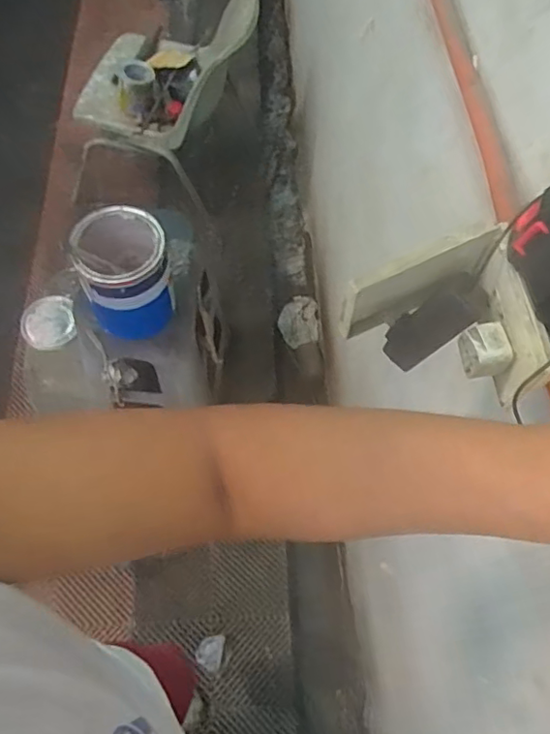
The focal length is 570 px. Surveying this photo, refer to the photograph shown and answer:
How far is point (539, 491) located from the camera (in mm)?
292

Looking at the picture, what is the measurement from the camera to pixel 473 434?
1.062 ft

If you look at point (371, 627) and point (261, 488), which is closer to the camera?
point (261, 488)

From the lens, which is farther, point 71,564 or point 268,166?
point 268,166

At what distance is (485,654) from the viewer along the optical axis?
2.227ft

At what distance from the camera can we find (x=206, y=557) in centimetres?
149.0

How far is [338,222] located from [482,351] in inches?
54.21

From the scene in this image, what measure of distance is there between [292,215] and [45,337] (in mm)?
1259

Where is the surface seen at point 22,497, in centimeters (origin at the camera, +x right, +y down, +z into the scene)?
(-13.2, 6.8, 29.9)

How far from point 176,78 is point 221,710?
176.7 cm

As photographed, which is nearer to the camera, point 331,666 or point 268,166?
point 331,666

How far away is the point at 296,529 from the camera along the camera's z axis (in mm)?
358

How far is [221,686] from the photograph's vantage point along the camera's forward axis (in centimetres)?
138.5

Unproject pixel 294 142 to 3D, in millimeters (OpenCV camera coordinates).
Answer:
(82, -931, 2382)

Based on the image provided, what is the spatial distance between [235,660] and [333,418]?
1.283m

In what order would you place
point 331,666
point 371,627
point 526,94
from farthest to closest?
point 331,666
point 371,627
point 526,94

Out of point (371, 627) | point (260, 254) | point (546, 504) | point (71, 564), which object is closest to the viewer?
point (546, 504)

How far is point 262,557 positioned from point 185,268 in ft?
2.570

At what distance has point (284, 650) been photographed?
4.718 ft

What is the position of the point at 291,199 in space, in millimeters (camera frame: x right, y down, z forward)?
(69, -680, 2337)

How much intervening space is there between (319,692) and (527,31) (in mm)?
1623

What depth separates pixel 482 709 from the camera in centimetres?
68.1

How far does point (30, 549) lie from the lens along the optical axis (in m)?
0.301
